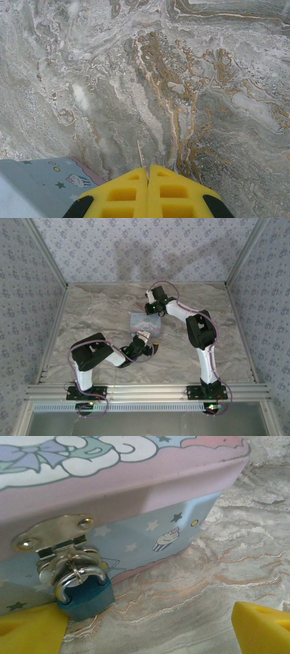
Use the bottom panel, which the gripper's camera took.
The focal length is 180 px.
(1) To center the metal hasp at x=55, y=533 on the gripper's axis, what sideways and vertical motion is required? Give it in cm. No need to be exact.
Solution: Left: 3 cm; up: 5 cm
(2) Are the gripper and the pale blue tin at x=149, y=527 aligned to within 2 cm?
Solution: No
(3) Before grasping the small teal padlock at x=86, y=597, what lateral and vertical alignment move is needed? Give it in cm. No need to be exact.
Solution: Left: 3 cm; up: 2 cm
